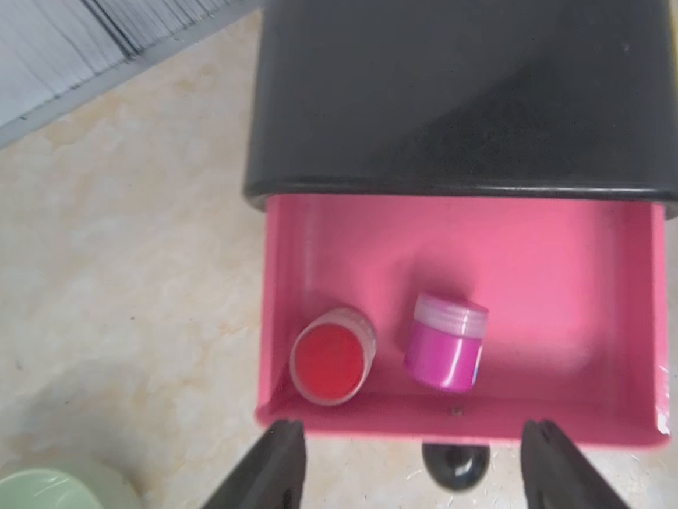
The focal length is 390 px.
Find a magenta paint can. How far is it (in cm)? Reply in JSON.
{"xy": [448, 327], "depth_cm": 16.4}
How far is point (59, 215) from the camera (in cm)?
33.7
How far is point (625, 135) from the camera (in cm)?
14.8
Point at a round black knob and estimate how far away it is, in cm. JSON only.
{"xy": [455, 466], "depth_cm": 16.6}
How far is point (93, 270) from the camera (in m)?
0.327
